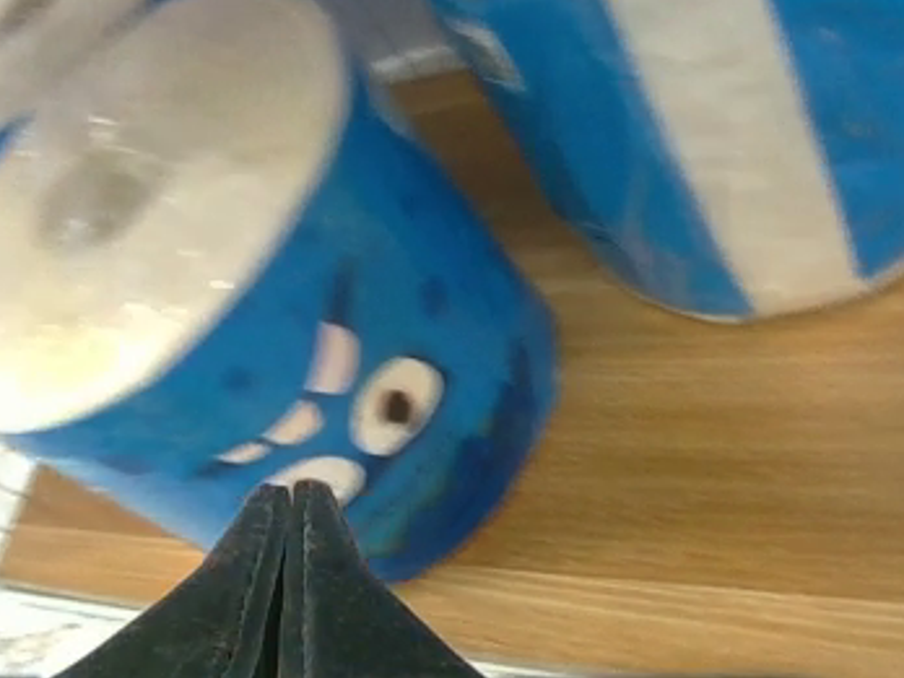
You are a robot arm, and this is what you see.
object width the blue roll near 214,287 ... 3.7 inches.
